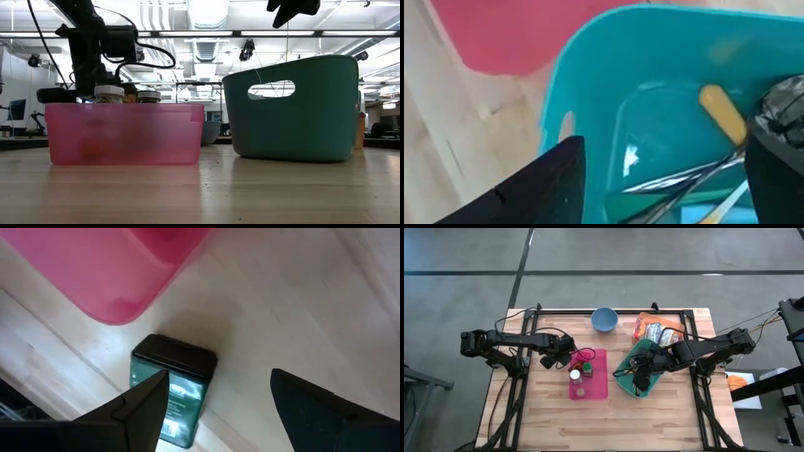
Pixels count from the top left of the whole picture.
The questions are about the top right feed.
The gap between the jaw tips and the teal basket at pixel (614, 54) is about 16.4 centimetres.
